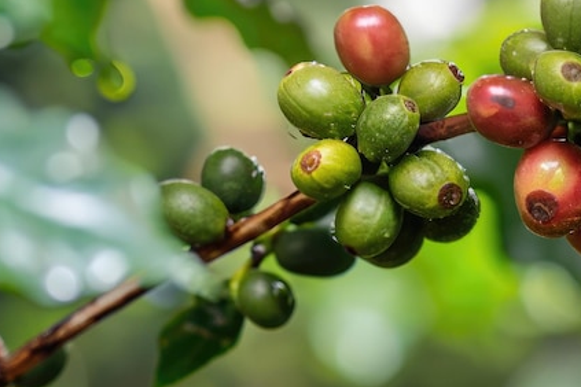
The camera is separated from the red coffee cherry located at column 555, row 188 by 21cm.
